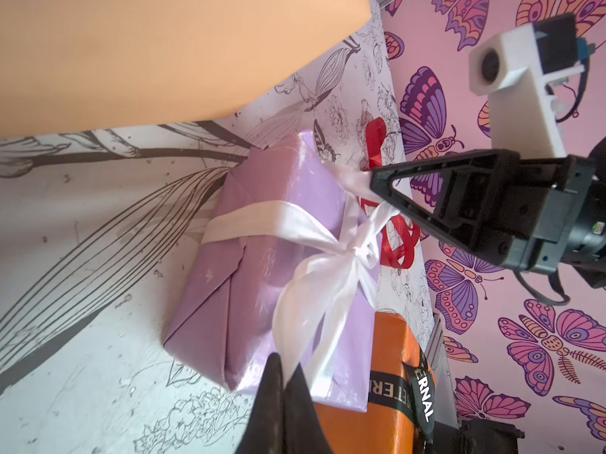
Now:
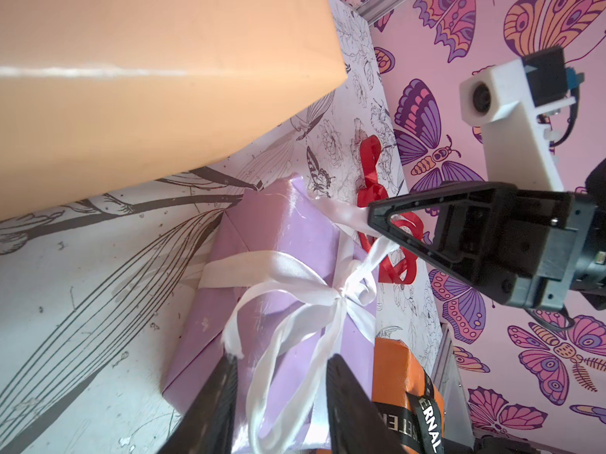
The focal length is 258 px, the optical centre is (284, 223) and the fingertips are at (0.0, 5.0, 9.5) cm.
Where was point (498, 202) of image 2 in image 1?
[500, 168]
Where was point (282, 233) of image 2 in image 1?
[291, 185]
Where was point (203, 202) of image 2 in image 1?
[210, 158]
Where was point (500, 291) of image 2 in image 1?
[496, 254]
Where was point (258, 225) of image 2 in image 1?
[266, 178]
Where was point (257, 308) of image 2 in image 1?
[265, 255]
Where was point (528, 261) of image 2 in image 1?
[525, 224]
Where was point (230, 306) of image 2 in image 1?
[235, 257]
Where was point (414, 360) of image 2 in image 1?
[410, 334]
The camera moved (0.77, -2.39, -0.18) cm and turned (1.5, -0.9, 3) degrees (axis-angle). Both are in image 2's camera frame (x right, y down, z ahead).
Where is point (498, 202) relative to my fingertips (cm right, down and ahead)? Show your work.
In image 1: (500, 168)
Lens distortion: small
Without the rotation = (500, 168) rotated by (-1.5, 0.9, -3) degrees = (503, 163)
Parallax in y = 163 - 202 = -39 px
Pixels from centre = 163 - 223 = -60 px
Depth = (focal length * move down - pixels from centre * move ahead) / parallax = (258 * (-2.39) - (-60) * (-0.18)) / (-39) = (-616.62 - 10.8) / (-39) = -627.42 / (-39) = 16.1 cm
Right of the camera ~ 13.5 cm
Down from the camera ~ -1.2 cm
Offset = (right, down, depth) - fingertips = (13.5, -1.2, 16.1) - (0.0, 5.0, 9.5) = (13.5, -6.2, 6.6) cm
Between the fingers? no
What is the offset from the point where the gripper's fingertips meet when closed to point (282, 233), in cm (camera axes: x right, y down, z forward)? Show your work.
In image 1: (291, 185)
Lens distortion: small
Without the rotation = (291, 185) rotated by (-1.5, 0.9, -3) degrees = (293, 191)
Parallax in y = 191 - 233 = -42 px
Pixels from centre = 191 - 223 = -32 px
Depth = (focal length * move down - pixels from centre * move ahead) / parallax = (258 * (-2.39) - (-32) * (-0.18)) / (-42) = (-616.62 - 5.76) / (-42) = -622.38 / (-42) = 14.8 cm
Right of the camera = (x - centre x) * depth / focal length = (282 - 284) * 14.8 / 258 = -0.1 cm
Down from the camera = (y - centre y) * depth / focal length = (233 - 223) * 14.8 / 258 = 0.6 cm
Offset = (right, down, depth) - fingertips = (-0.1, 0.6, 14.8) - (0.0, 5.0, 9.5) = (-0.1, -4.4, 5.3) cm
Between the fingers? no
